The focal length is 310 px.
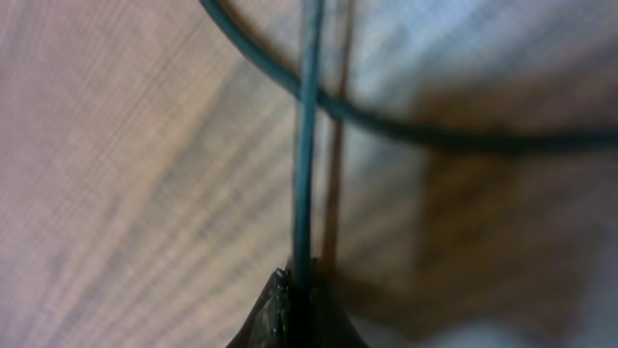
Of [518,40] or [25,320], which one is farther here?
[25,320]

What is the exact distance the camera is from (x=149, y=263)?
131 millimetres

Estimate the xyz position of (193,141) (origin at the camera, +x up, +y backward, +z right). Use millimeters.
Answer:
(11, -108, -39)

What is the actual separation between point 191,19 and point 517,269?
4.52 inches

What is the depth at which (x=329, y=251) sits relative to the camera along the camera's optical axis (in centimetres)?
9.2

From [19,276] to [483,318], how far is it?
0.807 ft

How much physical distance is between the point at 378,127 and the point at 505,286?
0.160 ft

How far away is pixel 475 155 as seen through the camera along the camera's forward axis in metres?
0.072

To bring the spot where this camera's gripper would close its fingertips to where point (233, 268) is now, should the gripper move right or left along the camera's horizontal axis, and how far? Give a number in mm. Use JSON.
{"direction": "left", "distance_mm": 26}

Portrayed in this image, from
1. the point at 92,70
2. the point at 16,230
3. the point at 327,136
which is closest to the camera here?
the point at 327,136

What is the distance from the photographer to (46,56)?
0.450 feet

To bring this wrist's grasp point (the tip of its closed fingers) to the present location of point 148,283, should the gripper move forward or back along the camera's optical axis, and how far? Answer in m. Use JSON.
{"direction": "forward", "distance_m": 0.039}

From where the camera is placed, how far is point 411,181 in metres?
0.079

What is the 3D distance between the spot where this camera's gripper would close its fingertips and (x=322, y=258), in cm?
1.1

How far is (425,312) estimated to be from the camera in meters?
0.083

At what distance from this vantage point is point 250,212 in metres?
0.103

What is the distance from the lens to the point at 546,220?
0.224ft

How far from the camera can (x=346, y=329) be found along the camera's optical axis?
0.061 metres

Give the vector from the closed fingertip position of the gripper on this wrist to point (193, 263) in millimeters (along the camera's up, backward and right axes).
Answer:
(0, -24, -43)

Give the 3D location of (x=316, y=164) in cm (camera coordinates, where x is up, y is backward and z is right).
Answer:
(0.2, -8.9, 0.3)

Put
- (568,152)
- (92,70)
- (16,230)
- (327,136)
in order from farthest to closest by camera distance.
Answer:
(16,230) → (92,70) → (327,136) → (568,152)

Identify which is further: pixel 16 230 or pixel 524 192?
pixel 16 230

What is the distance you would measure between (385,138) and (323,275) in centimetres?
4.4

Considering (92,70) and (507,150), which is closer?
(507,150)

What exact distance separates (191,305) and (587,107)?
136 millimetres

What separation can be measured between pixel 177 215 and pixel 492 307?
105mm

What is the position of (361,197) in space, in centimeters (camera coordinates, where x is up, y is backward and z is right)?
(-0.7, -8.5, 1.5)
